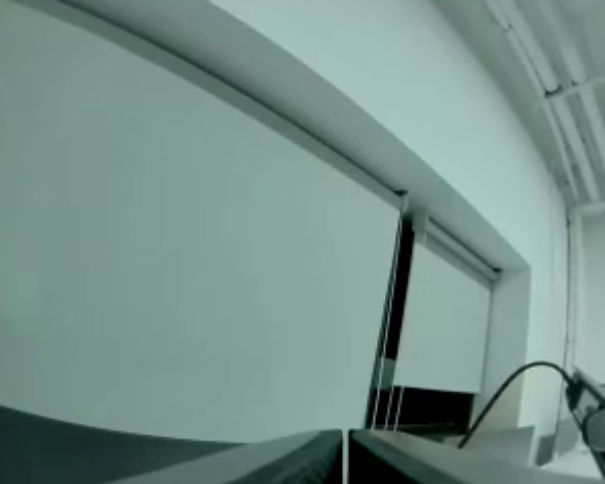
Prompt: How far does the camera sit from the spot at (117, 240)? No need to be exact.
Response: 545 millimetres.

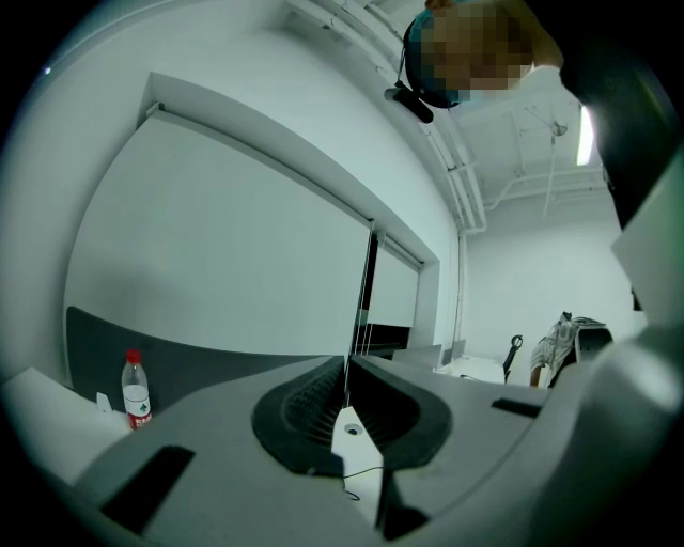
Prompt: How far does the camera sit from the spot at (306, 167)? No need to be exact.
Response: 649 millimetres.

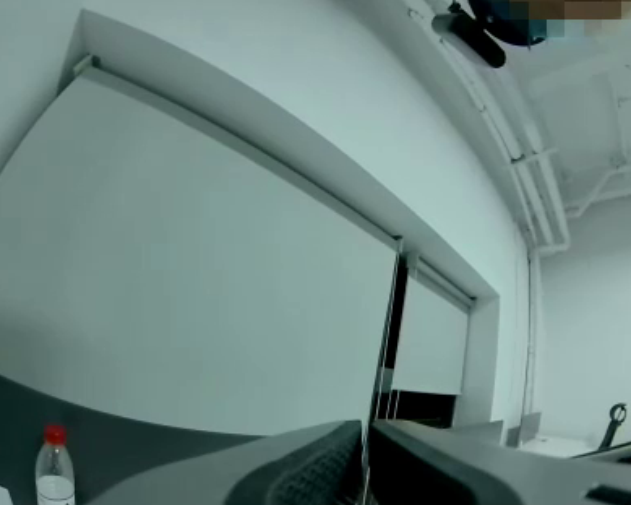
Prompt: How far does the camera sit from the spot at (318, 124)? No need to be exact.
Response: 703 millimetres.

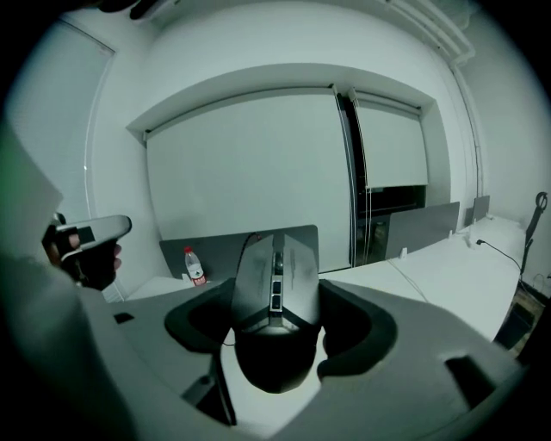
Prompt: How far does the camera sit from the spot at (169, 222)? No need to be exact.
Response: 704 millimetres.

